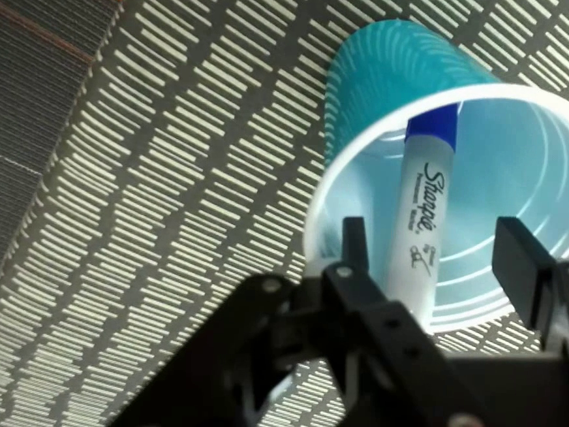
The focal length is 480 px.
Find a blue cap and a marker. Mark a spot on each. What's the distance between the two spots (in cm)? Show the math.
Blue cap: at (435, 124), depth ≈ 19.1 cm
Marker: at (415, 256), depth ≈ 15.9 cm
Difference across the image ≈ 5.0 cm
Depth difference = 19.1 − 15.9 = 3.2 cm
Distance = √(difference across the image² + depth difference²) = √(5.0² + 3.2²) = 5.9 cm
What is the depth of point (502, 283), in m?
0.161
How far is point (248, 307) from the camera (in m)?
0.108
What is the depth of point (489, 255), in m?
0.182
